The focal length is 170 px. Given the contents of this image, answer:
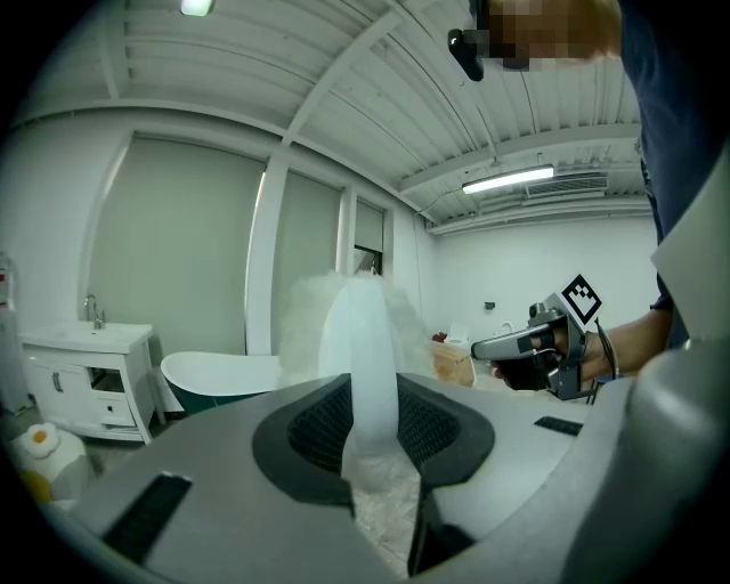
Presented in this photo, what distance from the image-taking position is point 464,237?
10.107 feet

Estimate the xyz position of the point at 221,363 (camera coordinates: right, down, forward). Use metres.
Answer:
(-1.088, 0.531, 1.016)

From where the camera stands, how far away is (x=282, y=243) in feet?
5.20

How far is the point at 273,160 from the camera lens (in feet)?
4.35

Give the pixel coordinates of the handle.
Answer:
(371, 366)

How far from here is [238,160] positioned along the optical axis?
1.18 m

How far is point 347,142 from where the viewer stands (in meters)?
1.56

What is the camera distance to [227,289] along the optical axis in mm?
1237

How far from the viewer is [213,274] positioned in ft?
3.78

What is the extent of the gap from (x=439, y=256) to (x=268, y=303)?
3.23 m

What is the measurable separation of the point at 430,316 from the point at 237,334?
3111 millimetres

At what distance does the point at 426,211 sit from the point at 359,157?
5.284 ft

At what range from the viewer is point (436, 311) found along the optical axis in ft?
11.09

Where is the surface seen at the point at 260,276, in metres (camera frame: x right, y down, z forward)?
(-0.911, -0.138, 1.341)

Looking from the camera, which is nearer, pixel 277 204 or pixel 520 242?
pixel 277 204

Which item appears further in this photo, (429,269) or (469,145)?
(429,269)

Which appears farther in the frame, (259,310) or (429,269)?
(429,269)

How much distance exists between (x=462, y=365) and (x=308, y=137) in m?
2.50
